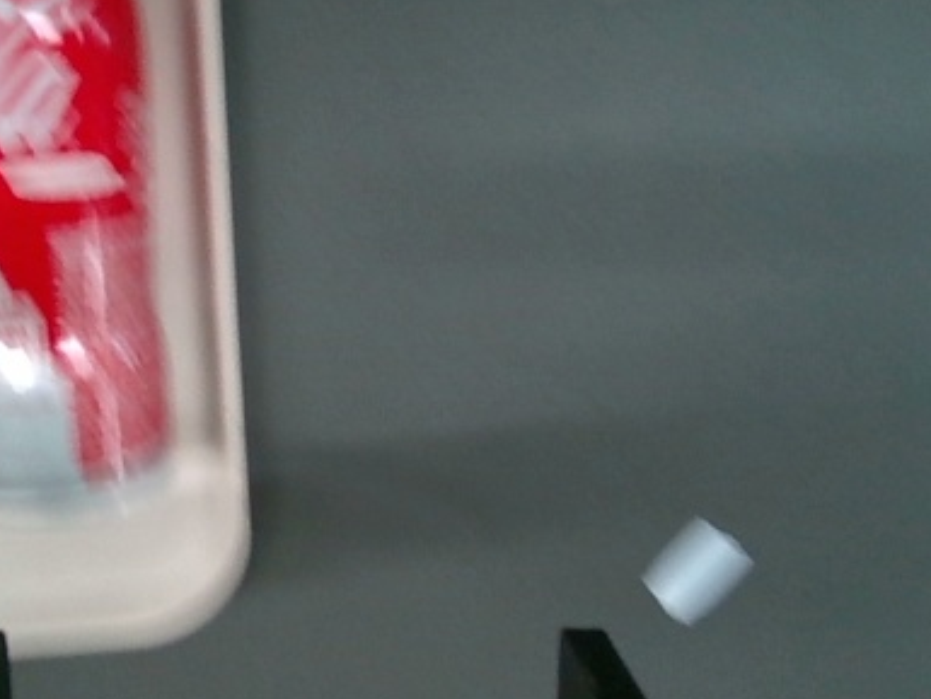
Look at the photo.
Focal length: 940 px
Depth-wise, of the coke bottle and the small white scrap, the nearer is the coke bottle.
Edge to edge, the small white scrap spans 1.2 in.
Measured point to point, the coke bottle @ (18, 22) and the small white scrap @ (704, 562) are 9.9 in apart.
